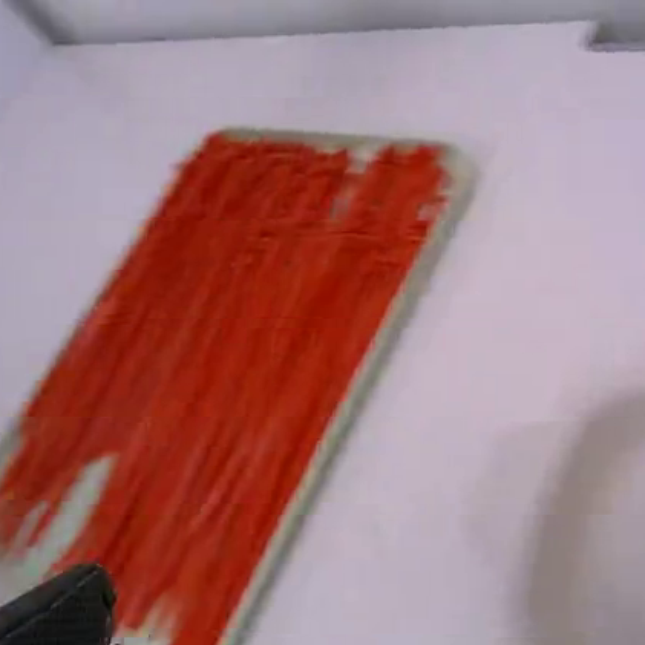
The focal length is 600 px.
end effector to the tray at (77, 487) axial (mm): 254
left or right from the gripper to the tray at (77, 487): left
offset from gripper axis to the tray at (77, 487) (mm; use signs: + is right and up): -214, -169
